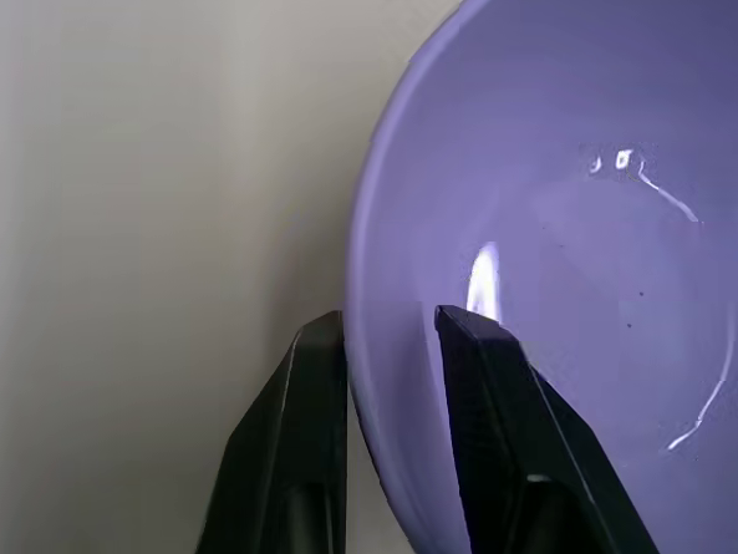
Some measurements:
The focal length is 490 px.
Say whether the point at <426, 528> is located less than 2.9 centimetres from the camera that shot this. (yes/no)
no
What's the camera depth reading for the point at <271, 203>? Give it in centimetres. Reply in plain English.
Approximately 12.2 centimetres.
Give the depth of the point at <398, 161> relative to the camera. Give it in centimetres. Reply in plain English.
Roughly 7.4 centimetres from the viewpoint.
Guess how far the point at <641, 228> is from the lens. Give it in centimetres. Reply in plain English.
About 12.5 centimetres from the camera.
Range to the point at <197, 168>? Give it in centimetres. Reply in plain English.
About 12.1 centimetres from the camera.
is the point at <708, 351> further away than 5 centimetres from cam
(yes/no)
yes
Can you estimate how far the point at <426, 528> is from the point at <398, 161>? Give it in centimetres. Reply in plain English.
Best guess: 5.4 centimetres.
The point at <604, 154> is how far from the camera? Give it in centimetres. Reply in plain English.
About 12.0 centimetres from the camera.
